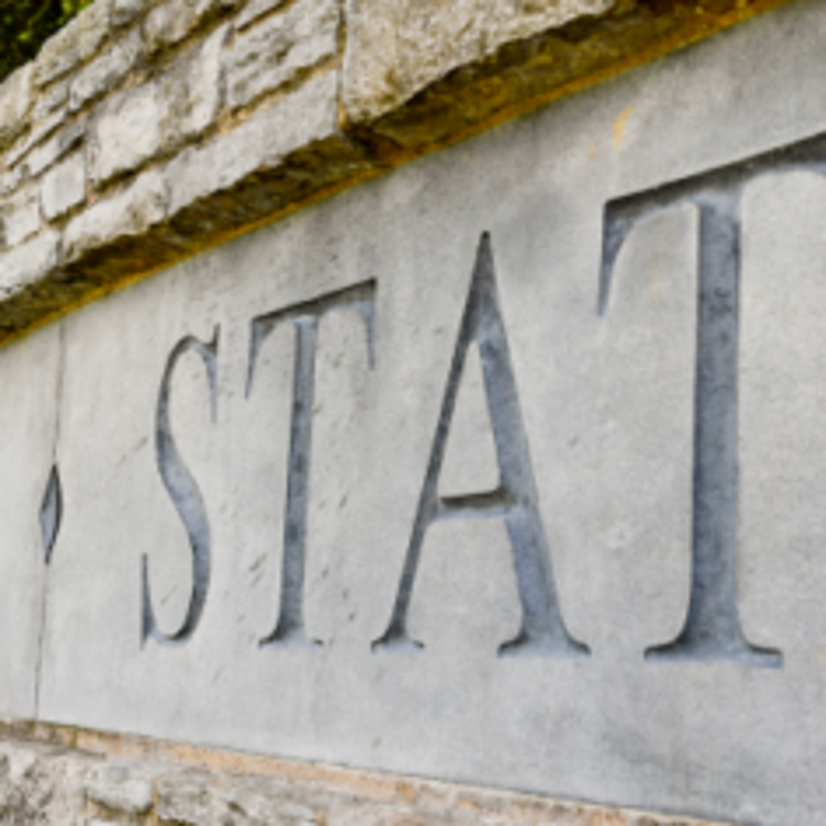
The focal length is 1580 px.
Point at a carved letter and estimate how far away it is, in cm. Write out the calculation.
Location: (719, 369)
Edge pixels: (698, 656), (747, 159)
Apparent span = √((747 − 698)² + (656 − 159)²) = 499 px
Real span ≈ 30.0 cm
Depth = focal length × real span / apparent span = 1580 × 30.0 / 499 = 95.0 cm
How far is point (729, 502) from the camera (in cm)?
93.6
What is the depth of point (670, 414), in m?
0.964
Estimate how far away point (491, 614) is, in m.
1.040
